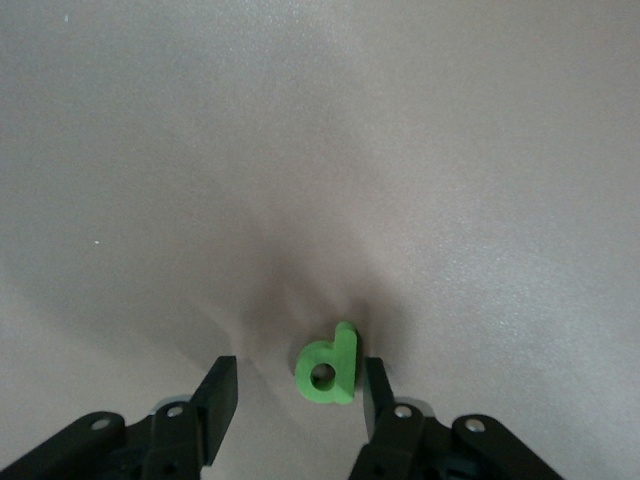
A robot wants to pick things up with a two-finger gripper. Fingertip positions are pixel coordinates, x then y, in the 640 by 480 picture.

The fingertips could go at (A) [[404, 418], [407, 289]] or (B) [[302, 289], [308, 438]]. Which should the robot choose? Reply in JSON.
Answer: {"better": "B", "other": "misses"}

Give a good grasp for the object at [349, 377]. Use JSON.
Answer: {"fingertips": [[270, 356], [383, 360]]}

